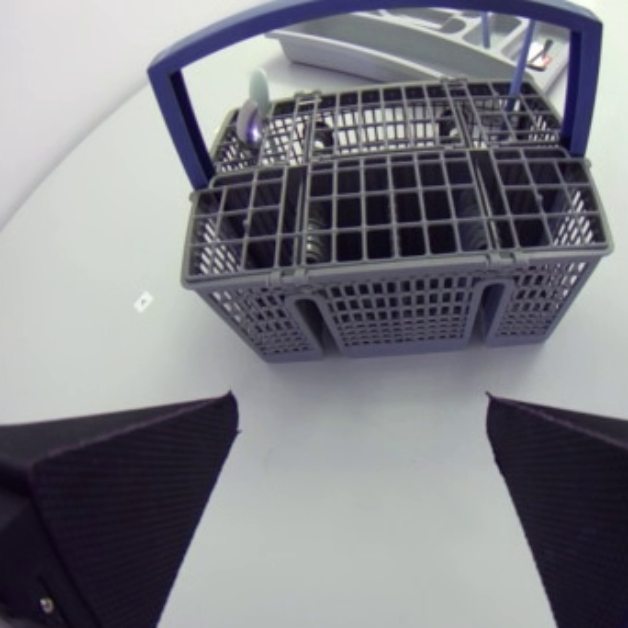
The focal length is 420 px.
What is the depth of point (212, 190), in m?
0.221
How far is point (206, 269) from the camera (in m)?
0.205
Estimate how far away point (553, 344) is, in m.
0.280
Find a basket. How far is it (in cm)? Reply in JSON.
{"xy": [397, 232], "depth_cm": 19.5}
